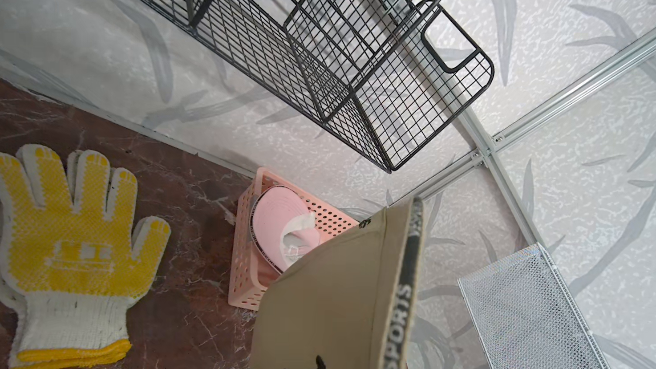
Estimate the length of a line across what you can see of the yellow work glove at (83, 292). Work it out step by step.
Physical size ≈ 20.7 cm
Edges: (67, 171), (94, 364)
Size in pixels = √((94 − 67)² + (364 − 171)²) = 195 px
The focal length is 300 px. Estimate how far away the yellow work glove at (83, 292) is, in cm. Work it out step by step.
Depth = focal length × physical size / size in pixels = 300 × 20.7 / 195 = 31.8 cm
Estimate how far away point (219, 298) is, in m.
0.43
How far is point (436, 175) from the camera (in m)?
0.85
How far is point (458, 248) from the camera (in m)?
0.80
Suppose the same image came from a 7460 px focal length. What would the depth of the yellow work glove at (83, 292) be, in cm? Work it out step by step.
Depth = focal length × physical size / size in pixels = 7460 × 20.7 / 195 = 791.9 cm
